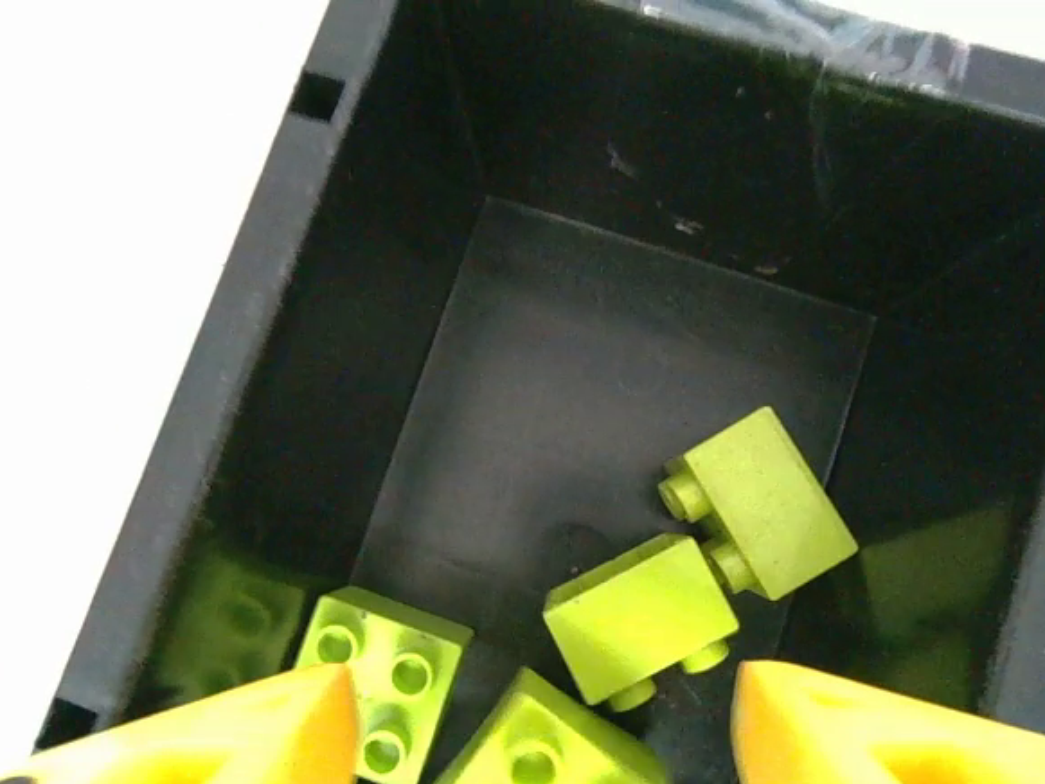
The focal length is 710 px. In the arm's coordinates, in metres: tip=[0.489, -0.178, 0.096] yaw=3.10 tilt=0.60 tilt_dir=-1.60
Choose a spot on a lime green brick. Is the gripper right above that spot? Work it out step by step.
Lime green brick: pixel (547, 783)
Spot straight below the gripper: (545, 654)
Gap right in the picture ~ 0.001 m
Gap up in the picture ~ -0.018 m
Picture right, in the arm's axes = (cos(yaw), sin(yaw)) = (cos(3.10), sin(3.10)) = (-0.999, 0.042)
Picture up, in the arm's axes = (-sin(yaw), cos(yaw)) = (-0.042, -0.999)
Move = gap right * picture right + gap up * picture up = 0.001 * (-0.999, 0.042) + (-0.018) * (-0.042, -0.999) = (0.000, 0.018) m
Target = tip + move = (0.489, -0.178) + (0.000, 0.018) = (0.489, -0.160) m
Length of the move = sqrt(0.000**2 + 0.018**2) = 0.018 m
Lined up (within 0.02 m)? 0.018 < 0.02, so yes
